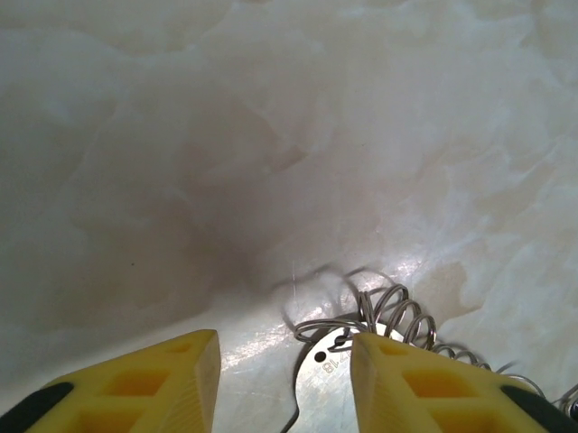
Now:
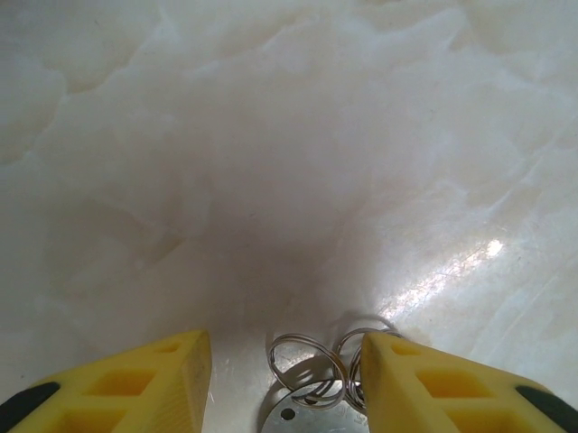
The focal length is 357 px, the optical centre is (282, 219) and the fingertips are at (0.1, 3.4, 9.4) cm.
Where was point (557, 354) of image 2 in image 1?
[544, 299]
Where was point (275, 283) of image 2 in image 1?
[369, 208]
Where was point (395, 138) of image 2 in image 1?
[473, 105]
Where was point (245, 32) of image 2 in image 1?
out of view
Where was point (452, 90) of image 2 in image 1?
[516, 77]
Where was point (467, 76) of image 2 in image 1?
[526, 68]
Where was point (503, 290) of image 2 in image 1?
[520, 241]
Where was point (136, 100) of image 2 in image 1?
[295, 23]
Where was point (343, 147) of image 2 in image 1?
[438, 104]
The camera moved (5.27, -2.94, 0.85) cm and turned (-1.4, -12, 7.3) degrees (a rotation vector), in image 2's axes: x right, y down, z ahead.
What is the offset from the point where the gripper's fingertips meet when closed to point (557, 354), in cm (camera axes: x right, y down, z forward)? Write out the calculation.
In image 1: (544, 299)
Lens distortion: small
Without the rotation = (544, 299) rotated by (1.4, 12, -7.3) degrees = (691, 260)
Parallax in x = 691 - 557 = 134 px
Pixels from centre = 691 - 282 = 409 px
Depth = (focal length × move right - pixels from centre × move ahead) / parallax = (357 × 5.27 - 409 × 0.85) / 134 = (1881.39 - 347.65) / 134 = 1533.74 / 134 = 11.4 cm
Right of the camera = (x - centre x) × depth / focal length = (557 - 282) × 11.4 / 357 = 8.8 cm
Down from the camera = (y - centre y) × depth / focal length = (354 - 219) × 11.4 / 357 = 4.3 cm
Offset = (right, down, depth) - fingertips = (8.8, 4.3, 11.4) - (0.1, 3.4, 9.4) = (8.7, 0.9, 2.0) cm
Would the fingertips close on that exact spot? no
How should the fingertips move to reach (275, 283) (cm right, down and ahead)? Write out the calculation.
In image 1: (369, 208)
Lens distortion: small
Without the rotation = (369, 208) rotated by (1.4, 12, -7.3) degrees = (451, 181)
Parallax in x = 451 - 275 = 176 px
Pixels from centre = 451 - 282 = 169 px
Depth = (focal length × move right - pixels from centre × move ahead) / parallax = (357 × 5.27 - 169 × 0.85) / 176 = (1881.39 - 143.65) / 176 = 1737.74 / 176 = 9.9 cm
Right of the camera = (x - centre x) × depth / focal length = (275 - 282) × 9.9 / 357 = -0.2 cm
Down from the camera = (y - centre y) × depth / focal length = (283 - 219) × 9.9 / 357 = 1.8 cm
Offset = (right, down, depth) - fingertips = (-0.2, 1.8, 9.9) - (0.1, 3.4, 9.4) = (-0.3, -1.6, 0.5) cm
Would the fingertips close on that exact spot? maybe
